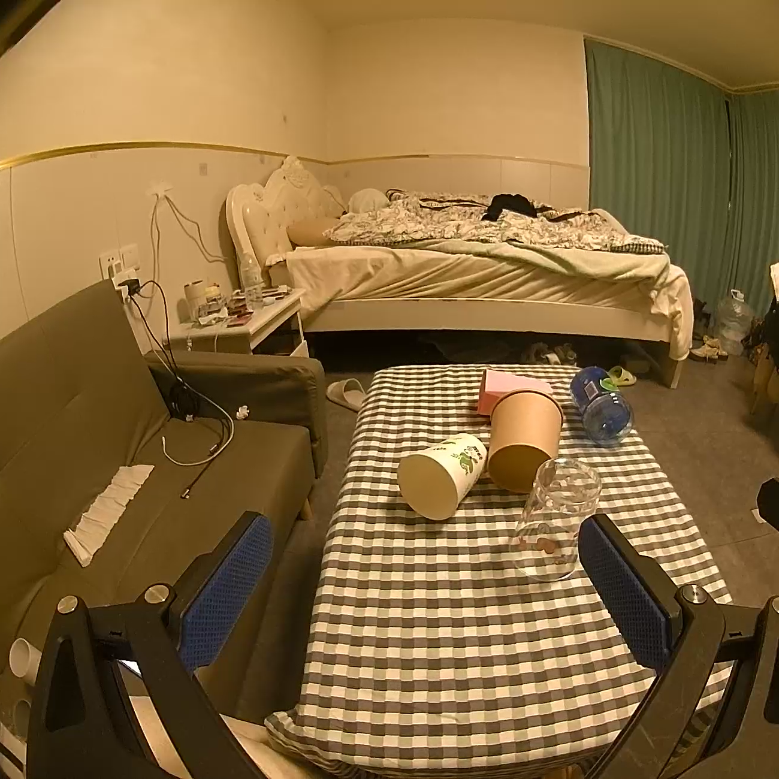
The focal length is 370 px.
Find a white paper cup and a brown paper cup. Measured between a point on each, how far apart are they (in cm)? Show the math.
White paper cup: at (437, 477), depth ≈ 33.6 cm
Brown paper cup: at (527, 417), depth ≈ 38.0 cm
Difference in the image plane ≈ 11.0 cm
Depth difference = 38.0 - 33.6 = 4.4 cm
Distance = sqrt(difference in the image plane^2 + depth difference^2) = sqrt(11.0^2 + 4.4^2) = 11.8 cm
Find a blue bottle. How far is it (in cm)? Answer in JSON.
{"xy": [606, 412], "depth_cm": 43.8}
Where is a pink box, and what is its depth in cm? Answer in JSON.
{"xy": [497, 382], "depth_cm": 48.1}
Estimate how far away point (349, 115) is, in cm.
215.2
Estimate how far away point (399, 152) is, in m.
2.334
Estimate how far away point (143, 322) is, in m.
0.897
